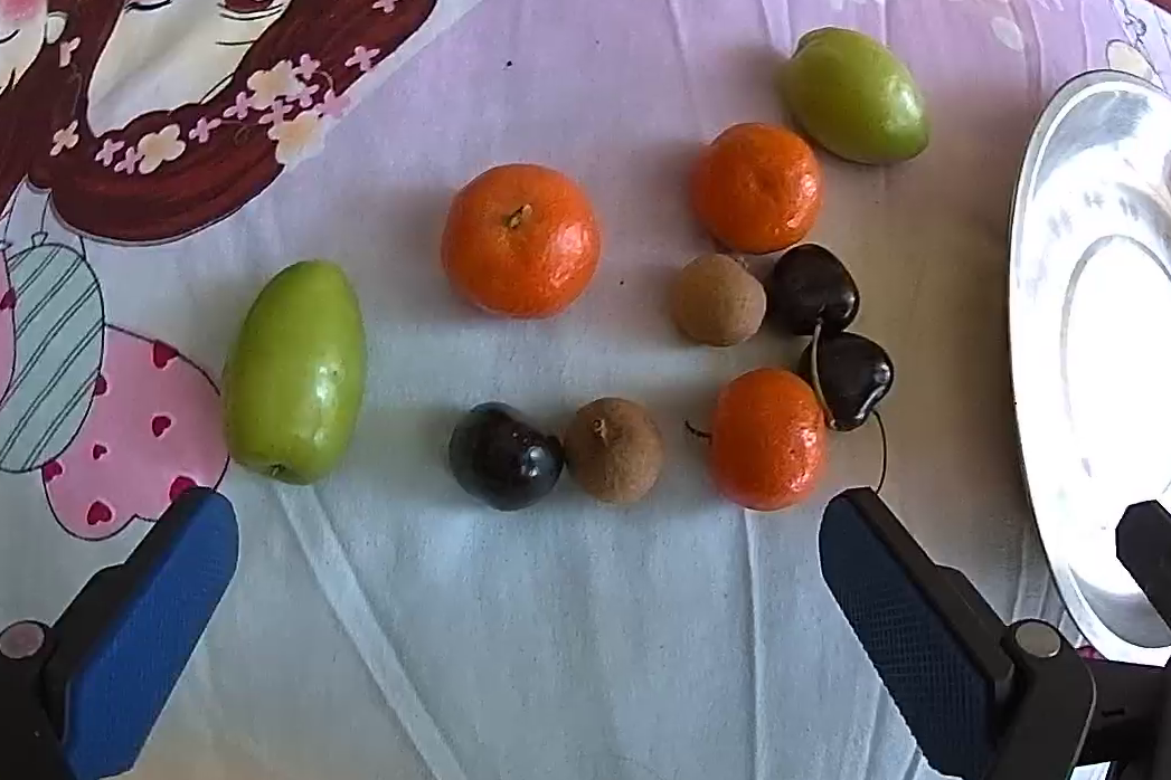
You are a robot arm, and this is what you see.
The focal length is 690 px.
With x growing to the right, is centre_x minus the steel bowl @ (1097, 408)'s x greater than zero?
Answer:
No.
Is the left half of the image free of the part of the cartoon-print cloth @ (171, 15)?
Answer:
No.
